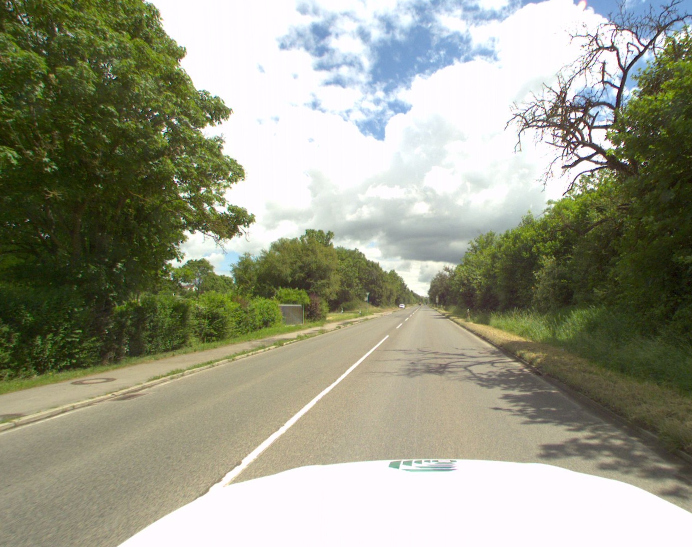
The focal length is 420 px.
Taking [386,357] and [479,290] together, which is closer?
[386,357]

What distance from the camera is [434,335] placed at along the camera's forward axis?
1953 cm

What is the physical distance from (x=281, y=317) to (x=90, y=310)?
655 inches

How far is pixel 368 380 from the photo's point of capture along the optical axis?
321 inches

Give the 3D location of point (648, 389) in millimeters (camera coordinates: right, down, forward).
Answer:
(4788, 1803, 5804)

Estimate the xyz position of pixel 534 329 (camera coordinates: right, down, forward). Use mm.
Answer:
(7670, 2247, 15797)

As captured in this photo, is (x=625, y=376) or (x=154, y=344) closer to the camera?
(x=625, y=376)

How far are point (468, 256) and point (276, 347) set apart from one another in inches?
1492

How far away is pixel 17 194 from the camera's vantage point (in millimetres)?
12778

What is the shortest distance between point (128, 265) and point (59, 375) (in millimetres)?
5072

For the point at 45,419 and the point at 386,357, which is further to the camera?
the point at 386,357

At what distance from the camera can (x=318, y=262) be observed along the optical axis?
1583 inches

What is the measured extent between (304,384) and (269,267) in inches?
1245

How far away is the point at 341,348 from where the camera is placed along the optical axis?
15.4 m

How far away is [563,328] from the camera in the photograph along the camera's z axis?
50.8 feet

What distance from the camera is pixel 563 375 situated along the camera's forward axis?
7.08 m

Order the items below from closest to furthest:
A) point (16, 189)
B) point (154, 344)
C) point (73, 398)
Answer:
point (73, 398), point (16, 189), point (154, 344)

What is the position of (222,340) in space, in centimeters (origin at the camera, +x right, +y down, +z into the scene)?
(-564, 321, 2111)

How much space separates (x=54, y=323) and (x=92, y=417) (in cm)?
635

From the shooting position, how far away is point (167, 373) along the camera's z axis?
11250 mm

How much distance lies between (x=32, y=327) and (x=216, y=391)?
623 centimetres

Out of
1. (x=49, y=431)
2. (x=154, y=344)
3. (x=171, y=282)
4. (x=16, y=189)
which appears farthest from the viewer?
(x=171, y=282)

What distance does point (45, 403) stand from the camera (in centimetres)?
825
